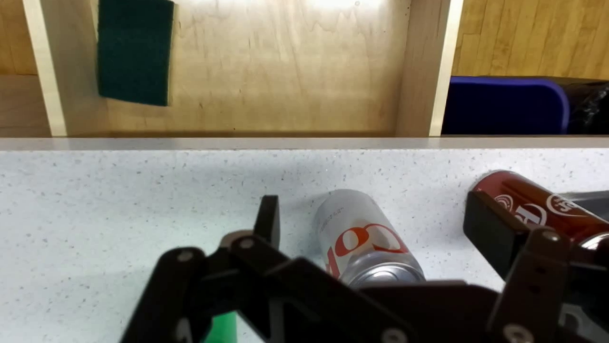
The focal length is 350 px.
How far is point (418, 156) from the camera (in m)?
0.294
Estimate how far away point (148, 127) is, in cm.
41.1
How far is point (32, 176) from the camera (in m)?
0.259
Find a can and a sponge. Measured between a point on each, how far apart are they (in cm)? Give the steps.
Can: at (368, 258), depth ≈ 20.2 cm
Sponge: at (136, 20), depth ≈ 36.4 cm
Offset in the image plane ≈ 29.8 cm
Depth offset = 36.4 - 20.2 = 16.2 cm
Total distance = sqrt(offset in the image plane^2 + depth offset^2) = sqrt(29.8^2 + 16.2^2) = 33.9 cm
